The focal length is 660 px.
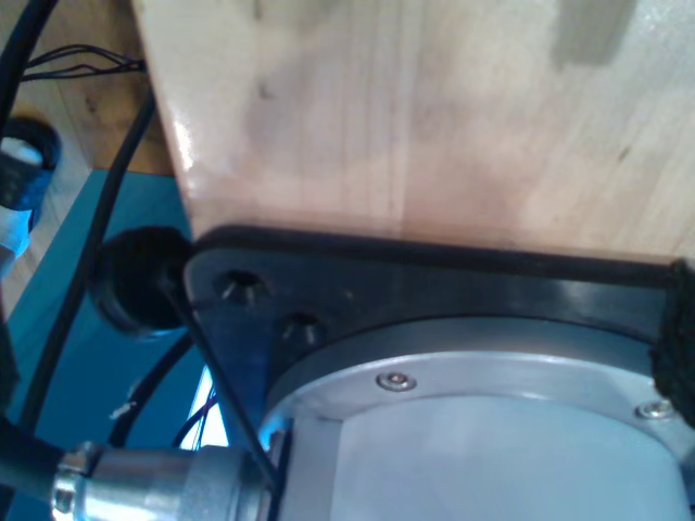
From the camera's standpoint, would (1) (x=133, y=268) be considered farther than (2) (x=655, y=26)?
Yes

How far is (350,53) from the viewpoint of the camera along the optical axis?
10.2 cm

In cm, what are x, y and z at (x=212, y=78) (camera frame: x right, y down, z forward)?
(-2.2, -3.0, 10.9)

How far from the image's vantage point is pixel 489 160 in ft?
0.379

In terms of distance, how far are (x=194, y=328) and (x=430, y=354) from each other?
53mm

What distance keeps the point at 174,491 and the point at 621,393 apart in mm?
98

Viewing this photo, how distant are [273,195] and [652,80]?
6.8 centimetres

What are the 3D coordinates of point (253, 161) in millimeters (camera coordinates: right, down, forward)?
(-17, -19, 121)

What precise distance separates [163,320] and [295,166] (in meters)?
0.051

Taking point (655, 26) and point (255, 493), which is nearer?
point (655, 26)

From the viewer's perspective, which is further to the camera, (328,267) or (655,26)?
(328,267)

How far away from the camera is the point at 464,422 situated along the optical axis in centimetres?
13.2

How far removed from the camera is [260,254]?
0.132 metres

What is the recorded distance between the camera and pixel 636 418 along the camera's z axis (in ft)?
0.460

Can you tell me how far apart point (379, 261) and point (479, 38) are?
47 mm

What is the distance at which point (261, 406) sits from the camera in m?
0.159

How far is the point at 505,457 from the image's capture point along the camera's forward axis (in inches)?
4.98

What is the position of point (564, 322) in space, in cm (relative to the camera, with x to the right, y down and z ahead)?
(4.3, 1.1, 12.9)

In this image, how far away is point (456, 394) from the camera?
13.8cm

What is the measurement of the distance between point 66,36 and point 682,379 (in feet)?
2.816

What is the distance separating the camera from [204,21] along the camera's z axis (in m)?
0.101
